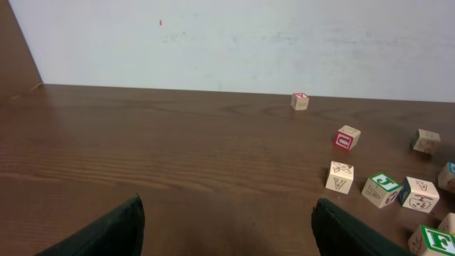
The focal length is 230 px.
the red-faced cube seen at <348, 134> - width - 1.4 inches
the green-faced cube seen at <381, 188> depth estimate - 11.5 inches
camera range to the pale block seen at <340, 178> - 12.2 inches
